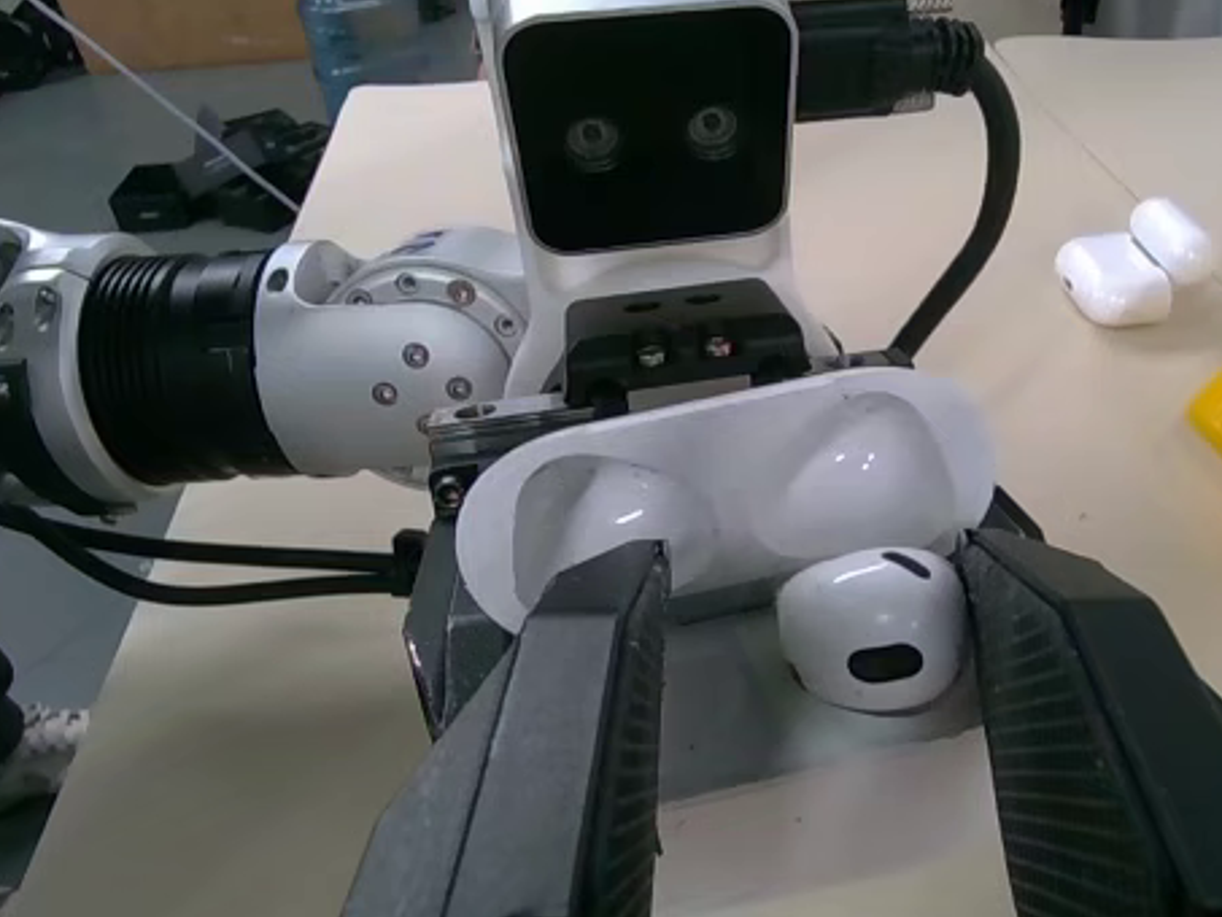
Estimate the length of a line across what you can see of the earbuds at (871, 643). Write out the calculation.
True size ≈ 1.6 cm
Opposite edges: (871, 551), (871, 713)
Size in pixels = 713 − 551 = 162 px
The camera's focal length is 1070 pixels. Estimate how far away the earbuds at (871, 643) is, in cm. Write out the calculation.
Distance from the camera = focal length × true size ÷ size in pixels = 1070 × 1.6 ÷ 162 = 10.6 cm
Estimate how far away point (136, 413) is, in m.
0.24
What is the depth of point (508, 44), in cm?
13.6
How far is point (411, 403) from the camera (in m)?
0.24
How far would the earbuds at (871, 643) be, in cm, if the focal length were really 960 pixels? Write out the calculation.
Distance from the camera = focal length × true size ÷ size in pixels = 960 × 1.6 ÷ 162 = 9.5 cm
